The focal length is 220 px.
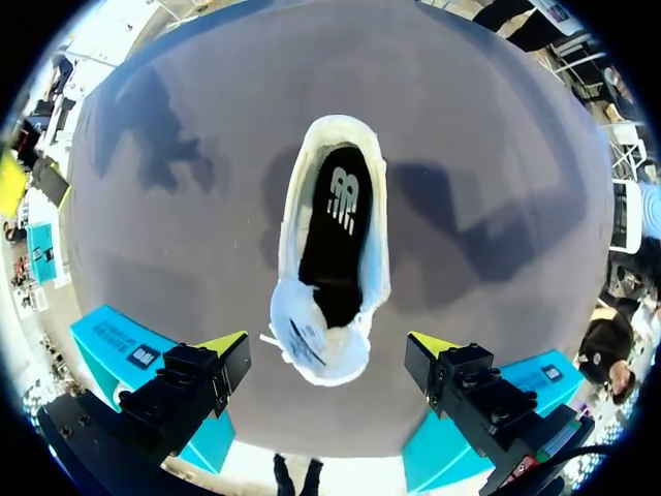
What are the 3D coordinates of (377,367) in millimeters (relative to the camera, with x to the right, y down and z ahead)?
(71, 168, 284)

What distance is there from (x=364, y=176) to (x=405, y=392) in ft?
1.098

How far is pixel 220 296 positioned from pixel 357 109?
29.7cm

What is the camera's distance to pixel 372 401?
303 millimetres

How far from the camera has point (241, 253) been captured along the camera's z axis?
25.7 centimetres

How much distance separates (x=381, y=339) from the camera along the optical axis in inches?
10.74

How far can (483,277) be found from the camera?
0.245 m

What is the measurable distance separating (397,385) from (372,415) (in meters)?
0.092

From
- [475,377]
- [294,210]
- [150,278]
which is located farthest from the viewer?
[150,278]

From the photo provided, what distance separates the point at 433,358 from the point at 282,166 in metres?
0.232

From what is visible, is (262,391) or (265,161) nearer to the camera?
(265,161)

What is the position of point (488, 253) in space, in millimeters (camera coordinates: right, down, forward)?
(214, 1, 238)

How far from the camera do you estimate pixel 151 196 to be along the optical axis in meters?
0.247

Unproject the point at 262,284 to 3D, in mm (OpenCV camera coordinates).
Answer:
(-83, 40, 264)

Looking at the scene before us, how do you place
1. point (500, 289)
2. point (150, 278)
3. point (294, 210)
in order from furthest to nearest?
1. point (150, 278)
2. point (500, 289)
3. point (294, 210)

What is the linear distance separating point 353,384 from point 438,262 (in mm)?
221

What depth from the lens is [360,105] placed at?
0.689 ft

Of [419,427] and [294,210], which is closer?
[294,210]

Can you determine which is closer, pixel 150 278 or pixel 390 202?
pixel 390 202

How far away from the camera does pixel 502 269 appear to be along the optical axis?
0.241 m

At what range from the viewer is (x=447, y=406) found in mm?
57

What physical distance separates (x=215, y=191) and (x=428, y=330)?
0.336 metres

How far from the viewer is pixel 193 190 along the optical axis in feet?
0.795
